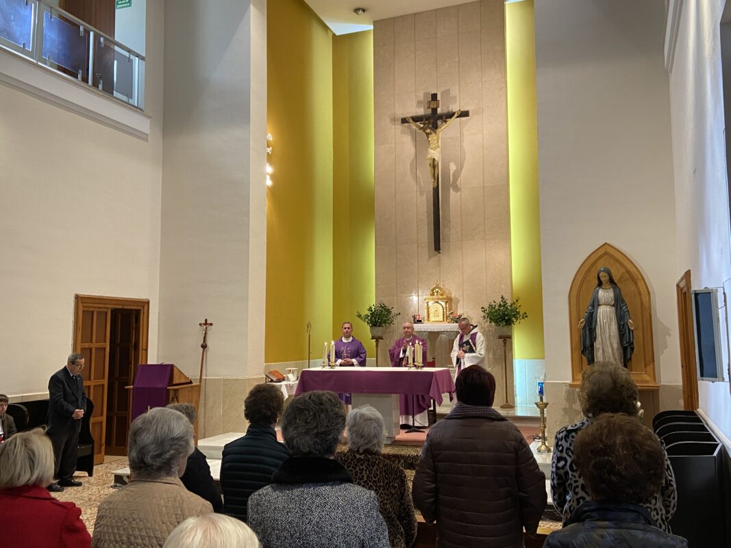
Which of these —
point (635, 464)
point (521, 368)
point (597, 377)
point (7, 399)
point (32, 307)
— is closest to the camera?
point (635, 464)

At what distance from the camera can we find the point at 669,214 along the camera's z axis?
8.23 meters

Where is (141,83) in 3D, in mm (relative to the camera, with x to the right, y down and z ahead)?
(-3571, -3030, 10164)

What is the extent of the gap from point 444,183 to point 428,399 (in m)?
4.74

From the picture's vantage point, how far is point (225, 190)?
1004cm

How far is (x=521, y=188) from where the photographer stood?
12.0 metres

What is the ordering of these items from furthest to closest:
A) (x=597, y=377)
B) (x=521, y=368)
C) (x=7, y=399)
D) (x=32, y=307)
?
(x=521, y=368) → (x=32, y=307) → (x=7, y=399) → (x=597, y=377)

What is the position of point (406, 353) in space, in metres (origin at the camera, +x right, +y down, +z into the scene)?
(0.61, 1.17, 9.46)

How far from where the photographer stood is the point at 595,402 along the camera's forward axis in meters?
2.60

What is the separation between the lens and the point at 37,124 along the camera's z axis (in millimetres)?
8086

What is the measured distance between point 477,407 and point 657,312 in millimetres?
6121

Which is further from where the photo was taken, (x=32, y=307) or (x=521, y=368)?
(x=521, y=368)

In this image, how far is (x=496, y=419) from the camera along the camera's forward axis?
296 cm

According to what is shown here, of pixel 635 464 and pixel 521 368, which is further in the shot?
pixel 521 368

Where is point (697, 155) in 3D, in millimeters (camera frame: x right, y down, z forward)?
(2837, -1015, 5445)

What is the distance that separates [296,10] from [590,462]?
12.0 meters

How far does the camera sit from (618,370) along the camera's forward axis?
104 inches

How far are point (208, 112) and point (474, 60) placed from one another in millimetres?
5232

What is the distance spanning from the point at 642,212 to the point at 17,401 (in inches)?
319

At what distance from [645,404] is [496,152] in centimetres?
556

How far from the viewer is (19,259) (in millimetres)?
7738

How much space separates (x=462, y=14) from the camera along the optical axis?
12.4 metres

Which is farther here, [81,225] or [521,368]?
[521,368]
